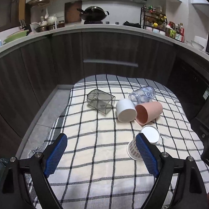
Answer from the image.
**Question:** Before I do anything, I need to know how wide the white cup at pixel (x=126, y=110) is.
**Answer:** 6.5 cm

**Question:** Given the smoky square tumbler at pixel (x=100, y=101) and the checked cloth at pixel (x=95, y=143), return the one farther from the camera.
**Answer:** My answer is the smoky square tumbler.

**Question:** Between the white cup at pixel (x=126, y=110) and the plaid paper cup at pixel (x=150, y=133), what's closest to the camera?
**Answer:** the plaid paper cup

